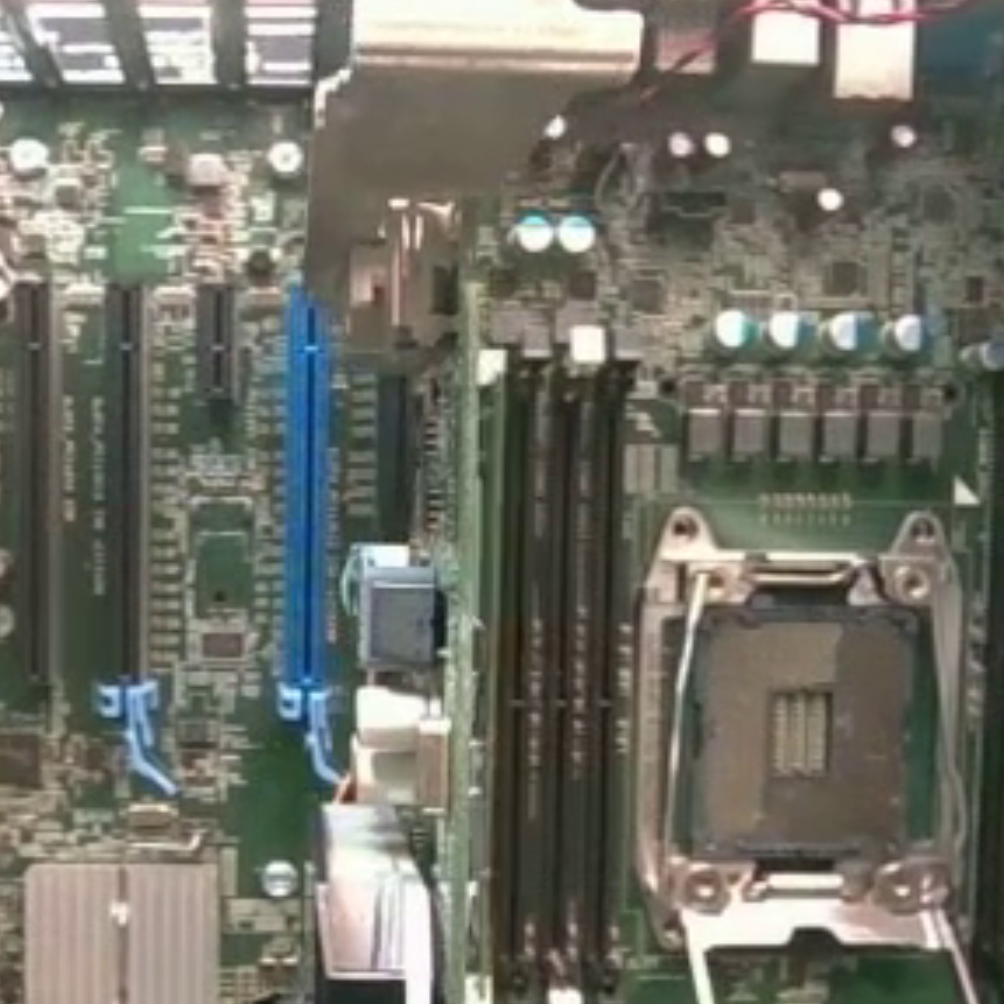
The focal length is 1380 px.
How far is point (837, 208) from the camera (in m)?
0.31
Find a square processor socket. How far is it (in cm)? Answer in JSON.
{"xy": [799, 764], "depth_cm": 32.1}
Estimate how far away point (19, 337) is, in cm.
30.7
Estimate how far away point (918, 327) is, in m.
0.31
